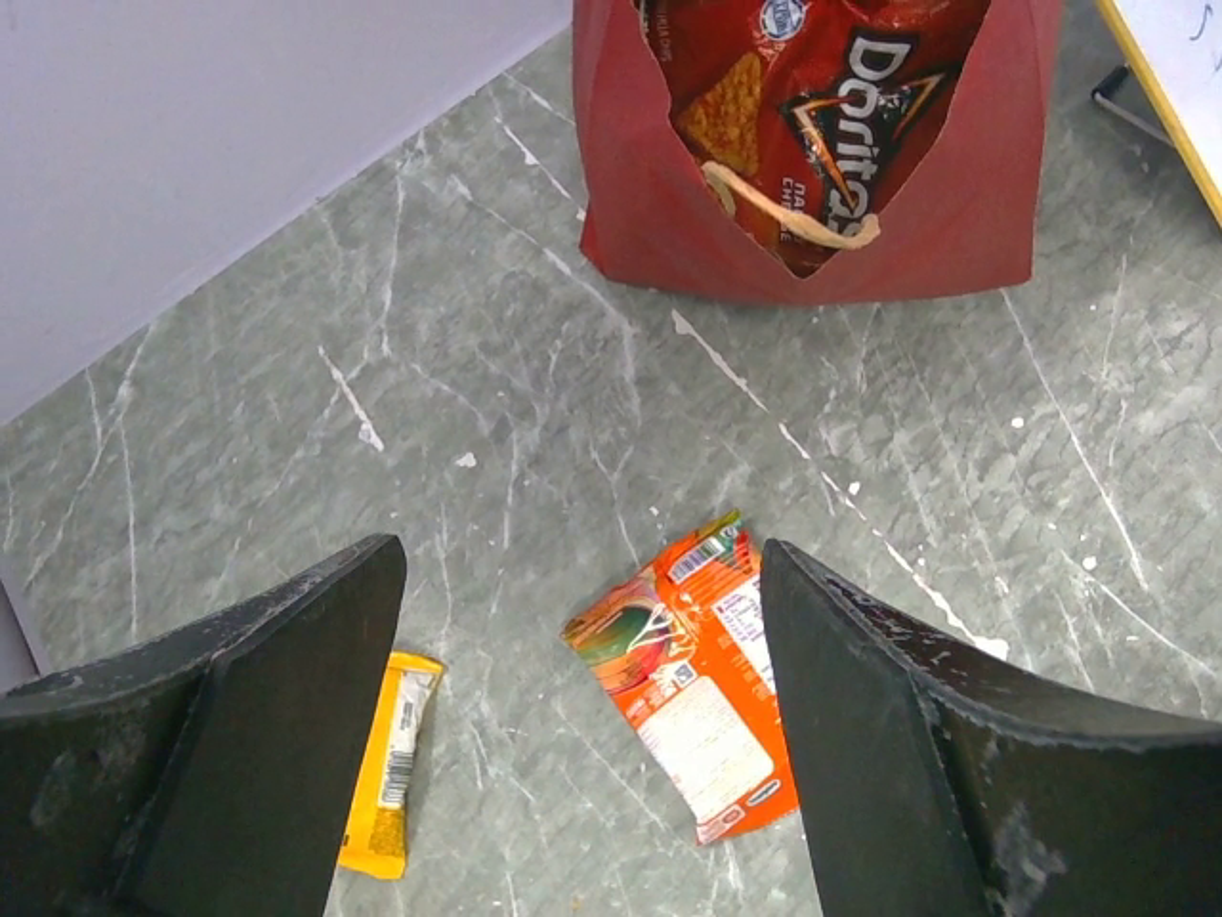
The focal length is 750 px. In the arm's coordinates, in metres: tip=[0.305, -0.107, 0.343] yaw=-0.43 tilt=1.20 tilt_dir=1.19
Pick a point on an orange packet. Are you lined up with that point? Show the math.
Orange packet: at (673, 644)
Where the gripper would land if lowered straight down: (687, 663)
Gap right in the image ≈ -0.008 m
Gap up in the image ≈ 0.011 m
Image right, in the arm's axes = (cos(yaw), sin(yaw)) = (cos(-0.43), sin(-0.43)) = (0.909, -0.417)
Image up, in the arm's axes = (-sin(yaw), cos(yaw)) = (0.417, 0.909)
Move = gap right × image right + gap up × image up = -0.008 × (0.909, -0.417) + 0.011 × (0.417, 0.909) = (-0.003, 0.013) m
Goal = tip + move = (0.305, -0.107) + (-0.003, 0.013) = (0.302, -0.094) m
Length of the move = √((-0.003)² + 0.013²) = 0.013 m
Lined up (within 0.02 m)? 0.013 < 0.02, so yes
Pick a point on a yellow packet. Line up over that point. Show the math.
Yellow packet: at (375, 835)
Where the gripper would land if lowered straight down: (687, 663)
Gap right in the image ≈ -0.187 m
Gap up in the image ≈ -0.097 m
Image right, in the arm's axes = (cos(yaw), sin(yaw)) = (cos(-0.43), sin(-0.43)) = (0.909, -0.417)
Image up, in the arm's axes = (-sin(yaw), cos(yaw)) = (0.417, 0.909)
Move = gap right × image right + gap up × image up = -0.187 × (0.909, -0.417) + (-0.097) × (0.417, 0.909) = (-0.210, -0.010) m
Goal = tip + move = (0.305, -0.107) + (-0.210, -0.010) = (0.095, -0.117) m
Length of the move = √((-0.210)² + (-0.010)²) = 0.210 m
Lined up to begin with (within 0.02 m)? 0.210 ≥ 0.02, so no
